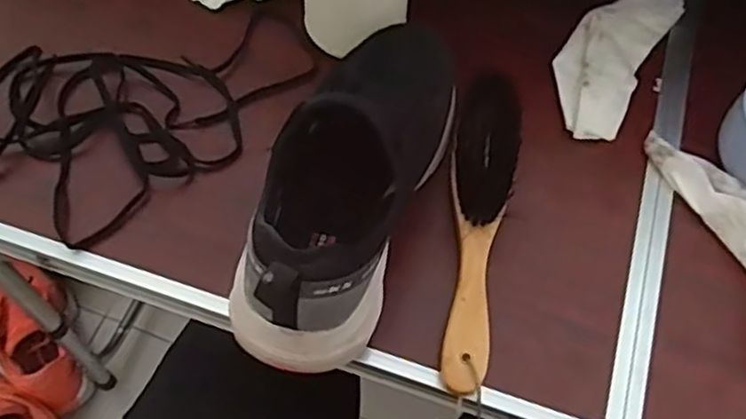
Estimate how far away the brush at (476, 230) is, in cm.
49.4
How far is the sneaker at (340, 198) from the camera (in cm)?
45.6
